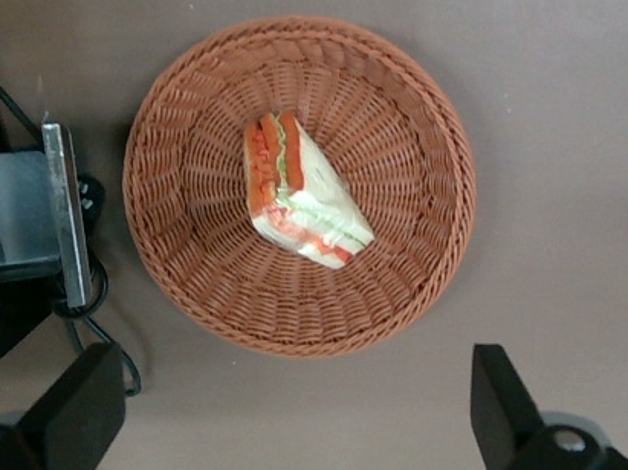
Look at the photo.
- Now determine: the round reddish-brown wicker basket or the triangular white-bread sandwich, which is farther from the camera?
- The round reddish-brown wicker basket lies farther out.
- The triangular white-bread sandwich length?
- Probably 14.4 cm.
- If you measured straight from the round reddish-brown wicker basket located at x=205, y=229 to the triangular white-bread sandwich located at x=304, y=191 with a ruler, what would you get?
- Best guess: 17.5 cm.
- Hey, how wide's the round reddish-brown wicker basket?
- Roughly 29.1 cm.
